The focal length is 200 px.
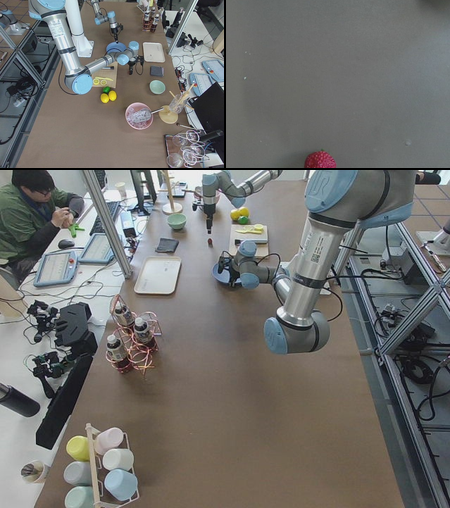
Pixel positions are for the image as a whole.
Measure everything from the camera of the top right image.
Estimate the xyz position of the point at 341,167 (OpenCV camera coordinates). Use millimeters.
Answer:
(4, 90, 207)

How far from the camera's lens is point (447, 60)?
210 millimetres

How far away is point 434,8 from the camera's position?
0.701ft

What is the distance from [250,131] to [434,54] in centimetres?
21.5

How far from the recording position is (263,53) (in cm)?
21.5

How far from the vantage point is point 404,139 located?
20.7cm

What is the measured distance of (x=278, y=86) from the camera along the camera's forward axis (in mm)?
213

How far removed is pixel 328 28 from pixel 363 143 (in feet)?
0.427

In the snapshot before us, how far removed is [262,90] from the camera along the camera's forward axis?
0.699ft

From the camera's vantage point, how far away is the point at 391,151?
20.7 centimetres

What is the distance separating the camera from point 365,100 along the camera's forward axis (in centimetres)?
21.0

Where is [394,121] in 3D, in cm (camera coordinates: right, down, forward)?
(5.9, 4.0, 20.8)

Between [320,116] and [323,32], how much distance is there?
92 mm

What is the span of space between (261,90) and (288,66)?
0.040 m
